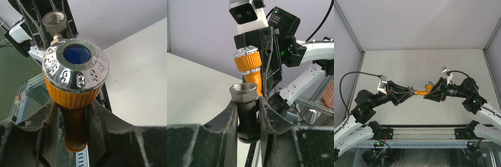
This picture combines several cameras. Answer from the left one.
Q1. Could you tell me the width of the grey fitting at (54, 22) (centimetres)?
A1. Around 2.6 cm

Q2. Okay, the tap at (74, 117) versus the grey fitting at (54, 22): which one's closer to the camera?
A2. The tap

